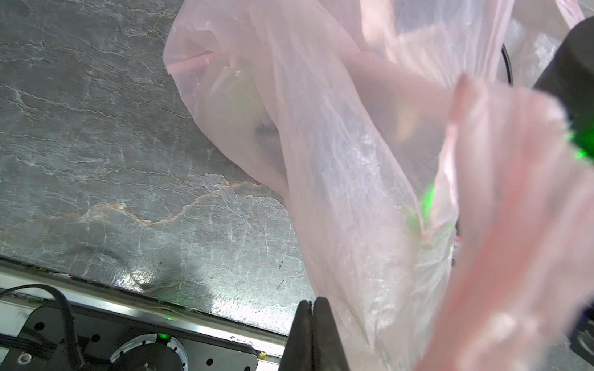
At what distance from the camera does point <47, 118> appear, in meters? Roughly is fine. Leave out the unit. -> 0.23
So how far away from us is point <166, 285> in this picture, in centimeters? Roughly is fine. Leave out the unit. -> 26
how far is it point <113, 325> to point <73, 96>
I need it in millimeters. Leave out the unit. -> 199
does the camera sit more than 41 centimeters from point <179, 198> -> No.
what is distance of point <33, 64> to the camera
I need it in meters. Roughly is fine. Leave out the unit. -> 0.23
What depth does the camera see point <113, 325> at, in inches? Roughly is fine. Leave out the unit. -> 9
